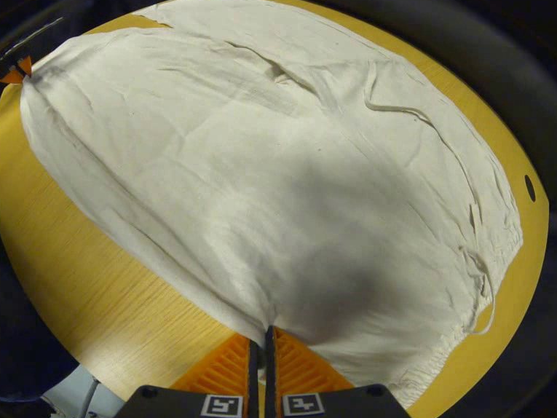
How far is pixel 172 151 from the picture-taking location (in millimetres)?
148

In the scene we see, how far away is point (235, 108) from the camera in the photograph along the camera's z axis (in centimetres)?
16.0

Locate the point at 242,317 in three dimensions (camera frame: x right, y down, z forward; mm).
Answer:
(-21, 74, 125)

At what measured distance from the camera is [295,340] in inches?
4.39

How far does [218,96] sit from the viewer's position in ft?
0.531

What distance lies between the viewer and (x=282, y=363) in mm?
89

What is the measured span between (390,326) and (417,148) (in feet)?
0.542

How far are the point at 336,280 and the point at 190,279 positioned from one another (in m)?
0.091

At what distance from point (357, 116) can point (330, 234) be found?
115 mm

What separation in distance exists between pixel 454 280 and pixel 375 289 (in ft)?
0.278

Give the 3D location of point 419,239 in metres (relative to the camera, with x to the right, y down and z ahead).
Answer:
(0.106, 0.023, 0.150)

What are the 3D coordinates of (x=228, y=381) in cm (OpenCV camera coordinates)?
(-1.9, 8.1, 7.0)

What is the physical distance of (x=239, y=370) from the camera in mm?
81

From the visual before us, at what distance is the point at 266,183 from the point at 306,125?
0.061m

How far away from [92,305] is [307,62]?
0.296 metres

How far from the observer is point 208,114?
0.157 meters

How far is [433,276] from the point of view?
0.474 ft

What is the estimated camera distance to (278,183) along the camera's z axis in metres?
0.149
